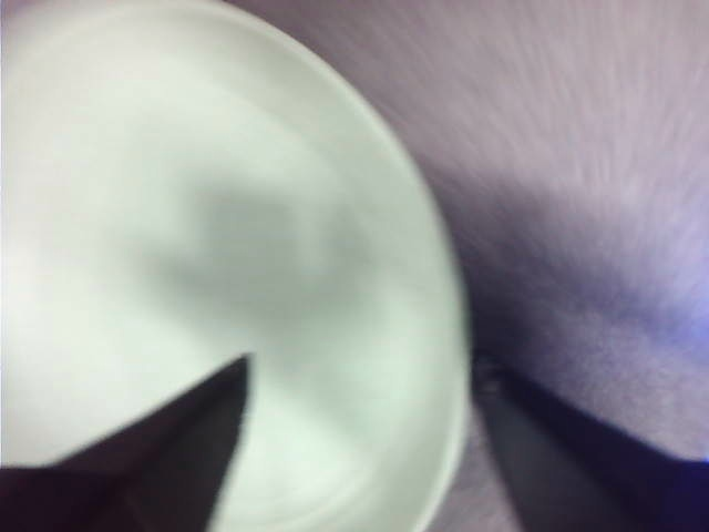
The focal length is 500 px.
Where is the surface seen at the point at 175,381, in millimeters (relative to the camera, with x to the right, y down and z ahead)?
(-66, 41, 178)

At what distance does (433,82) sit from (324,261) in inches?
2.43

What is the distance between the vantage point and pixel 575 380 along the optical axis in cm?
14.4

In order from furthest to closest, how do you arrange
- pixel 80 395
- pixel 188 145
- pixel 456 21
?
pixel 80 395, pixel 188 145, pixel 456 21

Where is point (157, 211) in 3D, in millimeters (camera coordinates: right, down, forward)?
(-69, -19, 171)

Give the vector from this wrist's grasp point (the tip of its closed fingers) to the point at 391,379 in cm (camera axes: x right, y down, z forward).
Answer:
(0.9, 0.8, 2.2)

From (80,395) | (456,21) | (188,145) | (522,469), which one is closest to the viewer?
(522,469)

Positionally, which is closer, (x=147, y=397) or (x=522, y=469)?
(x=522, y=469)

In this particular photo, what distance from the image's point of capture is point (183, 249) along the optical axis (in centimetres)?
17.0

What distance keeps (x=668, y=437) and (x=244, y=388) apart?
115mm

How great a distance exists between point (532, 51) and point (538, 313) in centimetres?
7.3

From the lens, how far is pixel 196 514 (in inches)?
3.81

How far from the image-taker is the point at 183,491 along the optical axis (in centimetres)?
9.1

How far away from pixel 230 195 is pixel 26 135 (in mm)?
87

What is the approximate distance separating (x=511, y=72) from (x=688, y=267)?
0.070 metres

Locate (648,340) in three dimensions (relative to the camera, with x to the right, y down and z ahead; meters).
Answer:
(0.078, 0.020, 0.137)

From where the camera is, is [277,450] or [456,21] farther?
[277,450]

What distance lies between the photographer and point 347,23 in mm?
152

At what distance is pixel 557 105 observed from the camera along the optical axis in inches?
5.40

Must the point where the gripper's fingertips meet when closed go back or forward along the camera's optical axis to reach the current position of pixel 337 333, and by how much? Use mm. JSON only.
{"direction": "forward", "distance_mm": 25}

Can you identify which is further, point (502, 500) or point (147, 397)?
point (147, 397)

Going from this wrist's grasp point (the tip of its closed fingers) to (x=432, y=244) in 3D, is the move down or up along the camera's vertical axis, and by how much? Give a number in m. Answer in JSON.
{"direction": "up", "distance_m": 0.033}

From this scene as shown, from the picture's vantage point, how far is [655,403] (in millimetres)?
139

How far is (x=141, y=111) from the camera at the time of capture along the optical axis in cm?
16.7

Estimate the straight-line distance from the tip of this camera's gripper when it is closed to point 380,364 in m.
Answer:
0.023

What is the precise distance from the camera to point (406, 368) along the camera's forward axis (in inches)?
6.03

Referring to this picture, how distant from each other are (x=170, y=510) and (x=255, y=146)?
10.6cm
